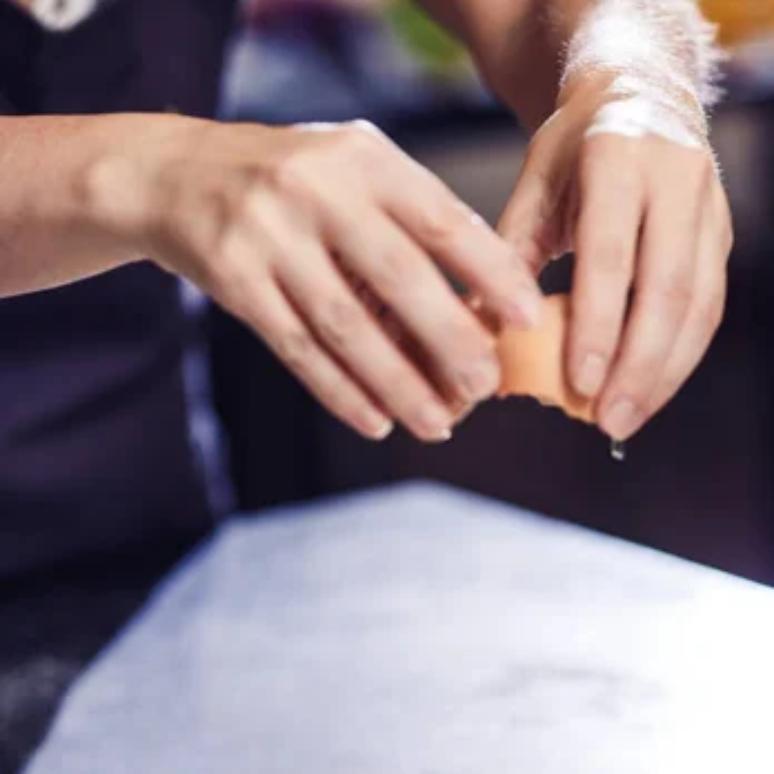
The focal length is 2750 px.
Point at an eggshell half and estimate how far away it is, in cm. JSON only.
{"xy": [543, 363], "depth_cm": 83.7}
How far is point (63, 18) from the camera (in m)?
1.15
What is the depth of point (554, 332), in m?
0.84
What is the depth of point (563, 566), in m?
1.24
